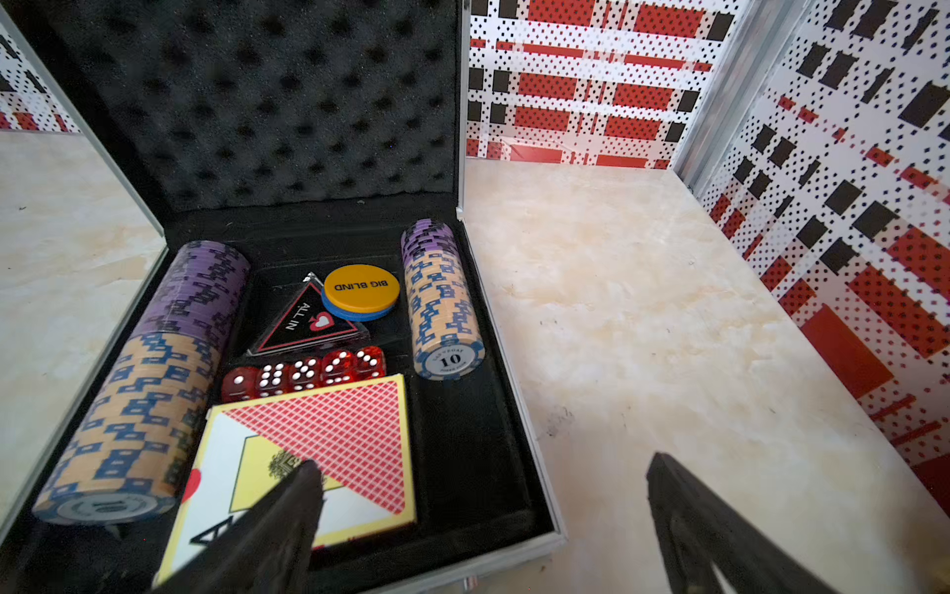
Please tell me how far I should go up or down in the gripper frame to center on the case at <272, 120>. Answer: Go 0.086 m up.
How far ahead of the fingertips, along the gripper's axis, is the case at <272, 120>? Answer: Around 0.163 m to go.
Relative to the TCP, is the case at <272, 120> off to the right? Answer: No.
